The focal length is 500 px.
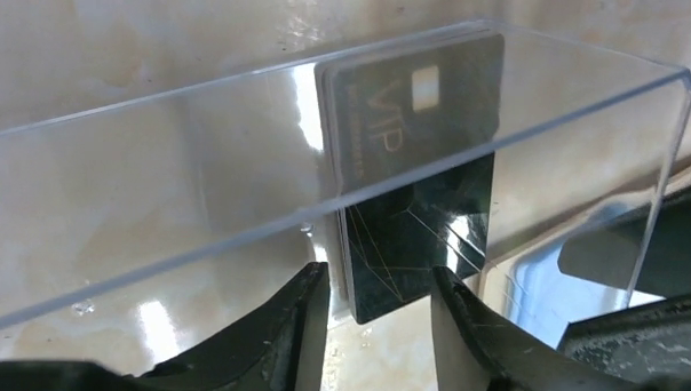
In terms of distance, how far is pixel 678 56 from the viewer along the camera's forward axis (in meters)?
0.191

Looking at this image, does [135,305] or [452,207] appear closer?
[135,305]

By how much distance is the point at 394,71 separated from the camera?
0.136m

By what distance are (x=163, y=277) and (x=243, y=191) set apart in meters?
0.032

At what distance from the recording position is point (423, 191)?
0.501 feet

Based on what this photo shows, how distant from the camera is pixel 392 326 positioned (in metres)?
0.189

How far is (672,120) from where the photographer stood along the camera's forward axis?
21.0 centimetres

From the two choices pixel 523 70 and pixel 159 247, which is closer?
pixel 159 247

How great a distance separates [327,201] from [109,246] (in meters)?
0.057

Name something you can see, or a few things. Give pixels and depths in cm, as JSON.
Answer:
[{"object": "thin black rectangular card", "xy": [415, 112], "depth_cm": 14.3}]

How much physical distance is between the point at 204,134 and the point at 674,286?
140 mm

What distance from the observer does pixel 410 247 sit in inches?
6.33

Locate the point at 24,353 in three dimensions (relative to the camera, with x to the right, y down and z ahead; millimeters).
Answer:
(-81, 40, 127)

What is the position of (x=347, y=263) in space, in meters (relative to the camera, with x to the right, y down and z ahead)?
(0.001, 0.022, 0.158)

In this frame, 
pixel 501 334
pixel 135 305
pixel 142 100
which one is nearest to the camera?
pixel 501 334

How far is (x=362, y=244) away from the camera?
0.153 metres

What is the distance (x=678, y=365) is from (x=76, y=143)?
0.473 ft

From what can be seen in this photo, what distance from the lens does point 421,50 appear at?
138mm
